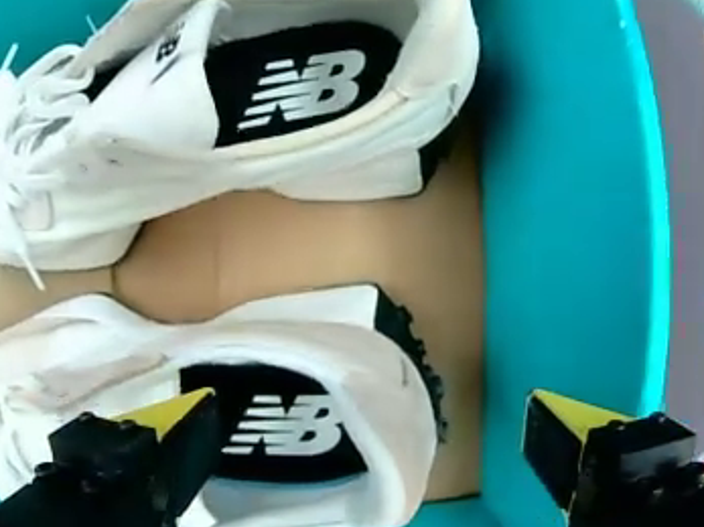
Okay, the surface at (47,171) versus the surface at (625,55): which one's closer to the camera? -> surface at (625,55)
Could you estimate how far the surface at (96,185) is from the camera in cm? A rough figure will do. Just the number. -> 13
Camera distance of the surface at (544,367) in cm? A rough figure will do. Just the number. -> 16
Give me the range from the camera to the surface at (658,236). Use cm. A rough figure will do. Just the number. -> 9
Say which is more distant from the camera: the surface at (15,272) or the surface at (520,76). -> surface at (15,272)
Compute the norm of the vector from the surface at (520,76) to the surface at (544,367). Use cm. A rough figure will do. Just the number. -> 12
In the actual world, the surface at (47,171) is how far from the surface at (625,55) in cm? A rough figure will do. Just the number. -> 20
